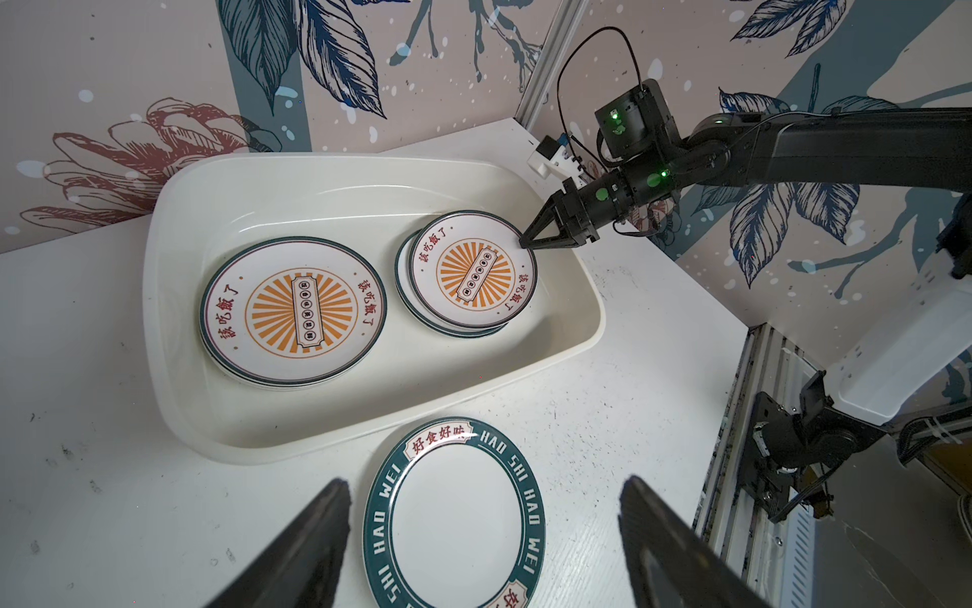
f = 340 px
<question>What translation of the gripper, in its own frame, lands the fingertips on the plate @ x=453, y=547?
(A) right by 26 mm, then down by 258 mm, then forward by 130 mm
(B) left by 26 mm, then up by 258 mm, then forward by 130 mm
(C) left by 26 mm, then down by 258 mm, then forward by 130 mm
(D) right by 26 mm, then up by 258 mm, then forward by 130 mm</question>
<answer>(C) left by 26 mm, then down by 258 mm, then forward by 130 mm</answer>
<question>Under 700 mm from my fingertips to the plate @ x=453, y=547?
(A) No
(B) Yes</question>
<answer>(B) Yes</answer>
